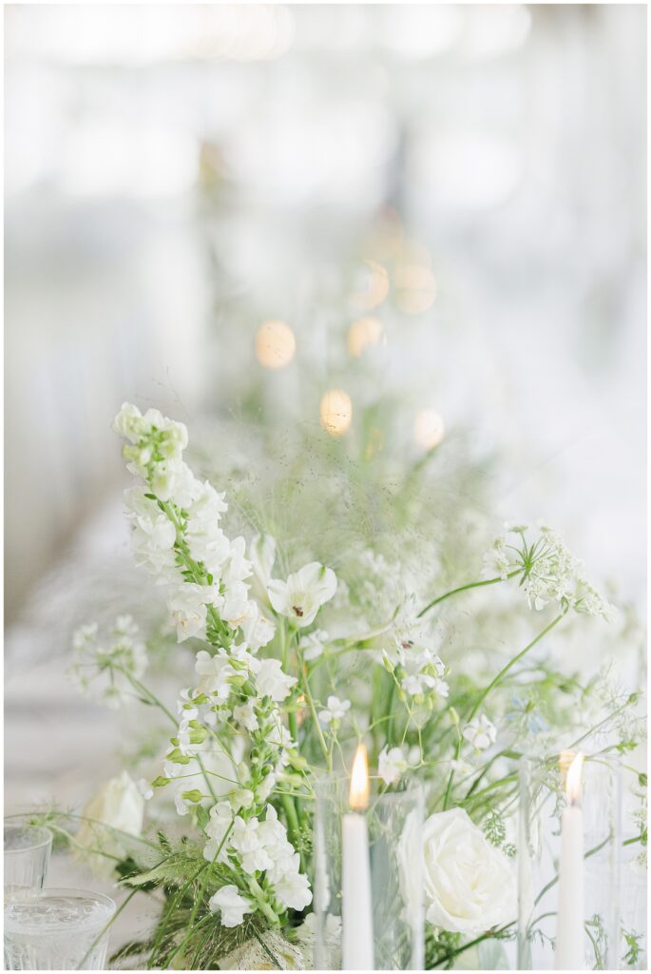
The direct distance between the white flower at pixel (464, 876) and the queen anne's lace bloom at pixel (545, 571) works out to 21 cm.
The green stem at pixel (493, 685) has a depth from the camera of 93 cm.
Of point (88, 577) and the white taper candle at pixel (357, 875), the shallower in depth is the white taper candle at pixel (357, 875).
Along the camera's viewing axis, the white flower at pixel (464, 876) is 89 cm out.
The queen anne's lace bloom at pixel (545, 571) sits 89 cm from the camera.
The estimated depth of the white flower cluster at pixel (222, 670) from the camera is 86 cm.
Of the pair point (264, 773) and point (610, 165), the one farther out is point (610, 165).
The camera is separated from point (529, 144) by 122 cm.
